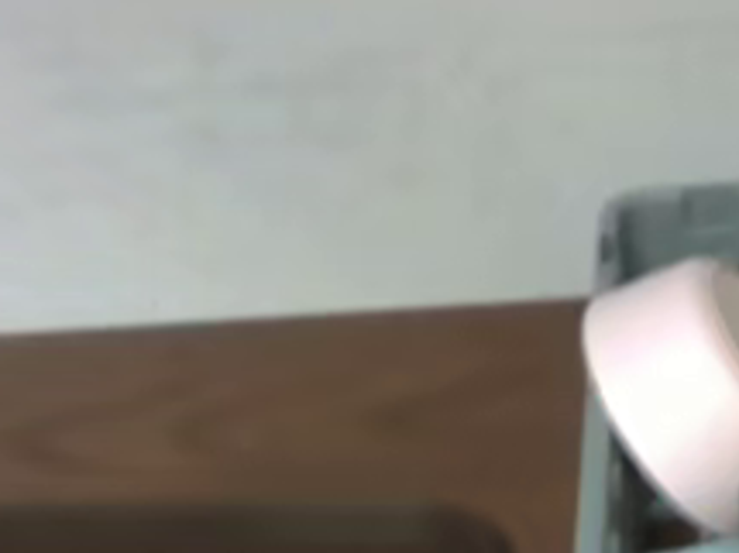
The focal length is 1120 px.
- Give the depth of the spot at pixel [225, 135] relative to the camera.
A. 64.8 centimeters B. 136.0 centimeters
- A. 64.8 centimeters
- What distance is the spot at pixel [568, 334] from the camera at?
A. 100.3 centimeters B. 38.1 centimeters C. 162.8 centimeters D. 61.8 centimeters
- D. 61.8 centimeters
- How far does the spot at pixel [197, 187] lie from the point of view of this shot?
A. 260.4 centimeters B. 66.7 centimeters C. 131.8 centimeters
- B. 66.7 centimeters
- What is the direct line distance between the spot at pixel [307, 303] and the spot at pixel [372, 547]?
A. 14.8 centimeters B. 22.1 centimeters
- B. 22.1 centimeters
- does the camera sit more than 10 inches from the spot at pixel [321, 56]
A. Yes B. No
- A. Yes
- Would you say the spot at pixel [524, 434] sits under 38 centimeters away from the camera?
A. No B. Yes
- A. No
